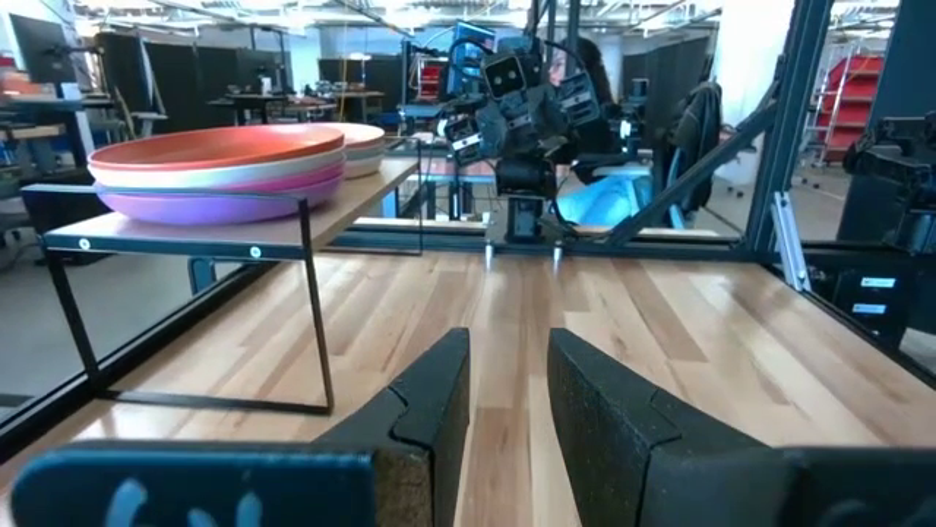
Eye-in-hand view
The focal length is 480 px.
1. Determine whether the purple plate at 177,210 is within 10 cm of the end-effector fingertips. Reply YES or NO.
NO
